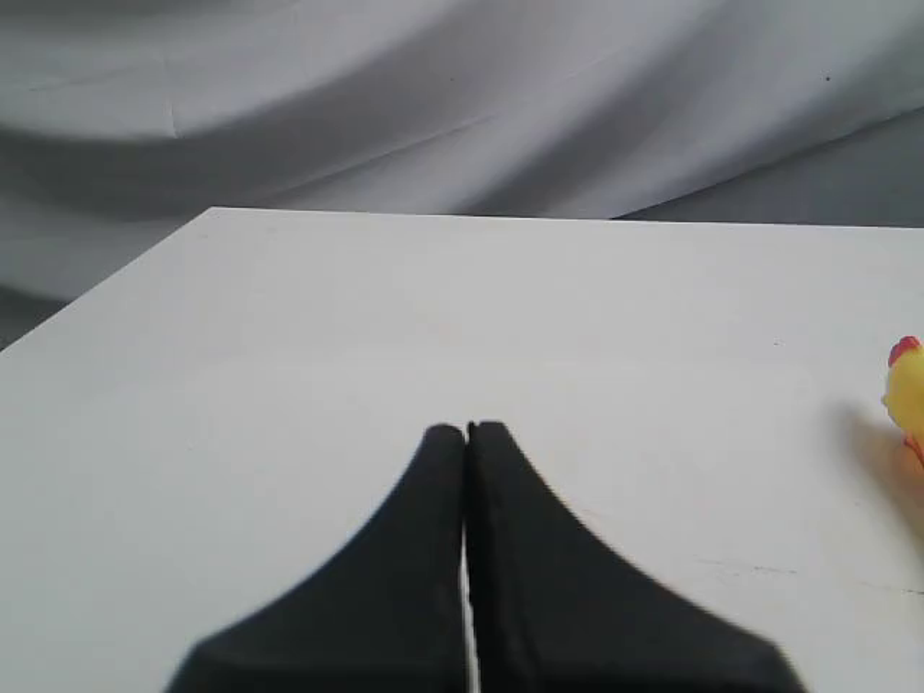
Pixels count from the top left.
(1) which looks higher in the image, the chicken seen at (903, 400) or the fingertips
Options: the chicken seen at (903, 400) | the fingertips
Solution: the chicken seen at (903, 400)
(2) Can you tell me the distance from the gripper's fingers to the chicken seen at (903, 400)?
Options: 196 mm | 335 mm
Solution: 335 mm
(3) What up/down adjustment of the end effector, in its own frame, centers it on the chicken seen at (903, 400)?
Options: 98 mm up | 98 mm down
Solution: 98 mm down
